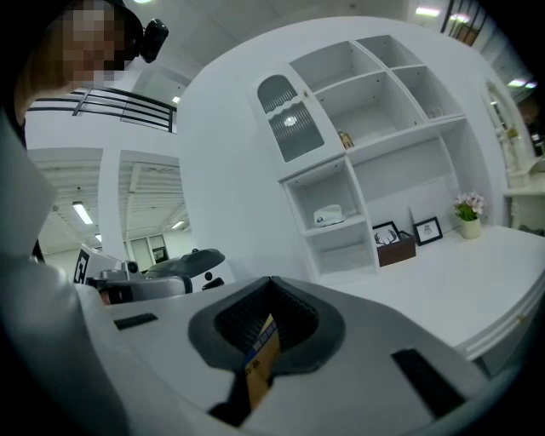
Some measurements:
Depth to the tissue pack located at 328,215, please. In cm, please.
51.8 cm
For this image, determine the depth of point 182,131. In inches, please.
56.0 in
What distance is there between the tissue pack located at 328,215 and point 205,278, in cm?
76.2 cm
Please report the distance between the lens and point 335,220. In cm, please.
49.6 cm
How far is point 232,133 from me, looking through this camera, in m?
0.984 m
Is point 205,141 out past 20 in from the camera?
yes
